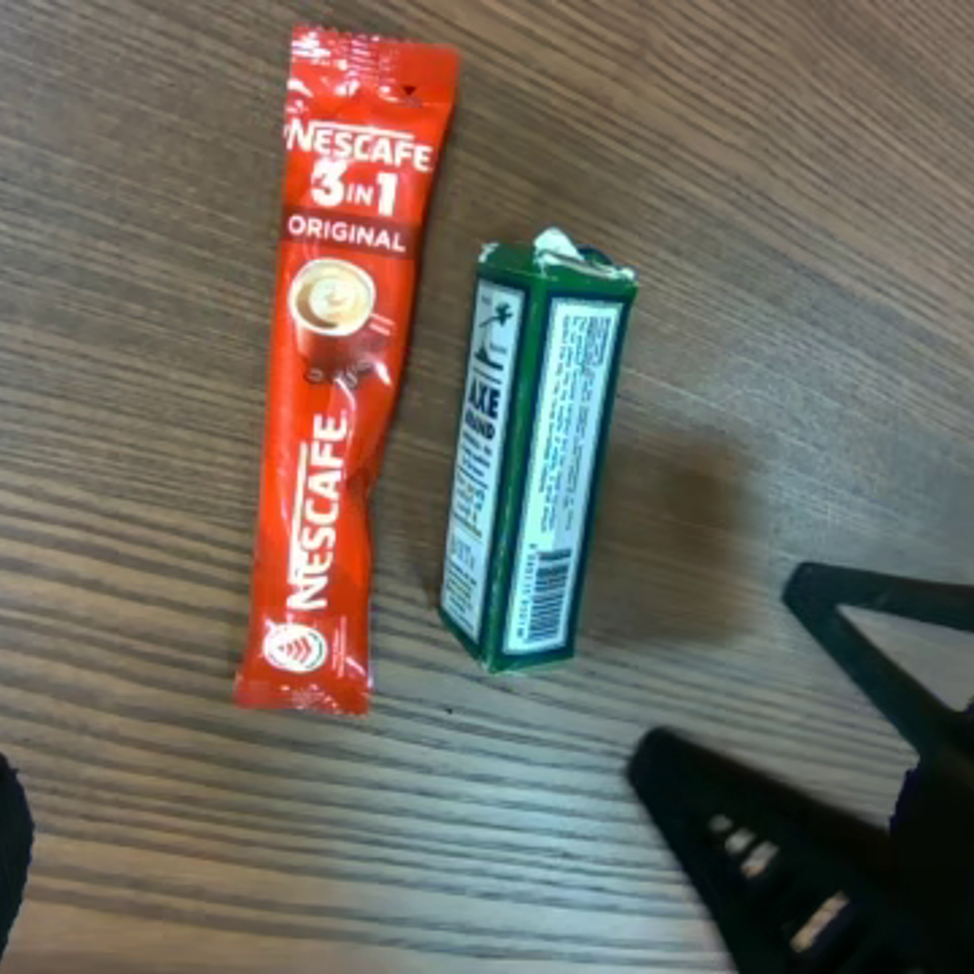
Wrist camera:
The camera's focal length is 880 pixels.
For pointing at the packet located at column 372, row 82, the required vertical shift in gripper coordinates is up.
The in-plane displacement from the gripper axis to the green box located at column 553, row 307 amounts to 18 mm right and 26 mm up.
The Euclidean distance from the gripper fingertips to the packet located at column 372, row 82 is 147 mm.
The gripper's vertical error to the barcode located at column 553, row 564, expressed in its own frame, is 34 mm down.
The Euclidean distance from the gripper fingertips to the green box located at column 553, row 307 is 115 mm.
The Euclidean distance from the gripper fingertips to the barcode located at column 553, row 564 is 114 mm.
